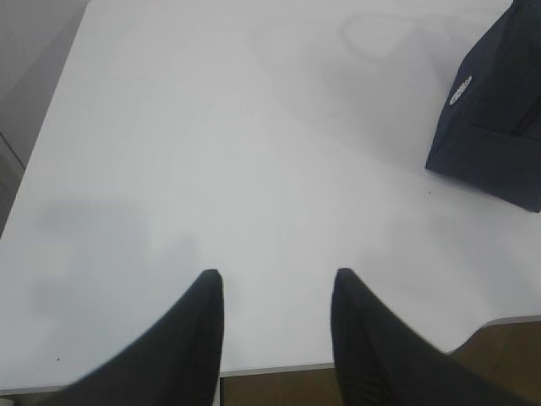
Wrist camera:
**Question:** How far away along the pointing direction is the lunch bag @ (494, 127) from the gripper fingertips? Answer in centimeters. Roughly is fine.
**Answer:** Counting only the direction the gripper points, the lunch bag @ (494, 127) is ahead of the jaw tips by 27 cm.

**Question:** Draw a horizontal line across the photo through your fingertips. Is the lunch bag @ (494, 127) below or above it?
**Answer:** In the photo, the lunch bag @ (494, 127) is above the fingertips.

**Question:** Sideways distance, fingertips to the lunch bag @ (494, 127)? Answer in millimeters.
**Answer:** Seen from the wrist camera, the lunch bag @ (494, 127) is offset from the fingertips by 197 mm right.

